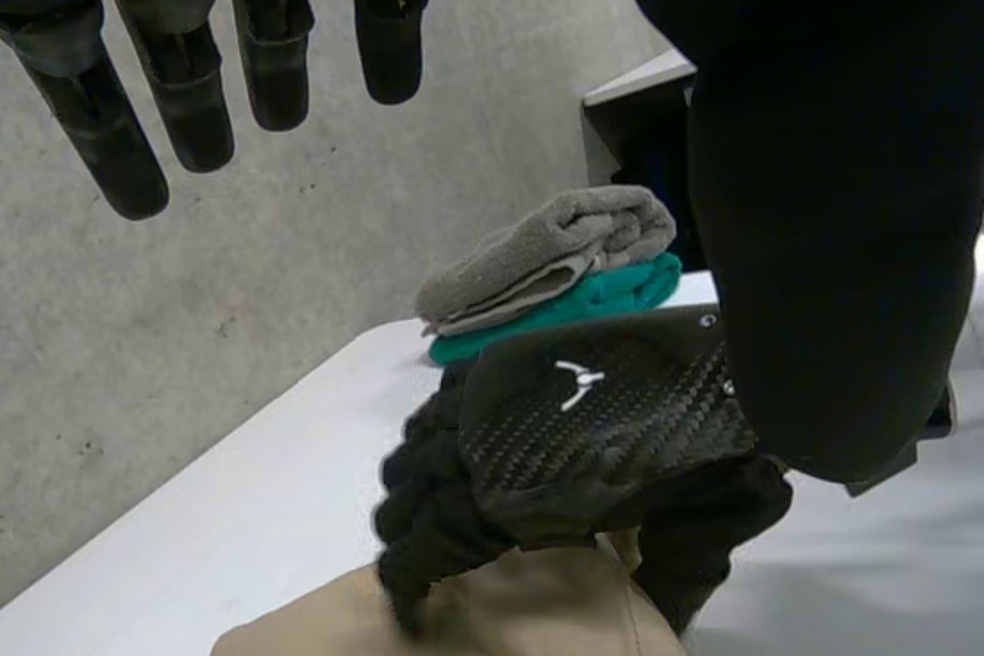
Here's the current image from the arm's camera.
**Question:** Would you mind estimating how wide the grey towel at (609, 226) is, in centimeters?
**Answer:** Approximately 6.8 centimeters.

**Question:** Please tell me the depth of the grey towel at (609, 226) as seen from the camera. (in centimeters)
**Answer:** That's 61.1 centimeters.

